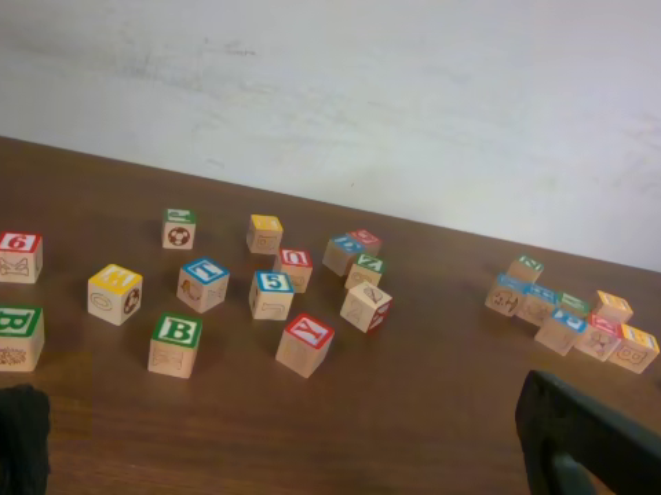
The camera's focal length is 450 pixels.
**Estimate the straight-line distance from the gripper tips to the yellow block located at (113, 279). Tell me briefly.**
Straight-line range from the fingertips to the yellow block located at (113, 279): 273 millimetres.

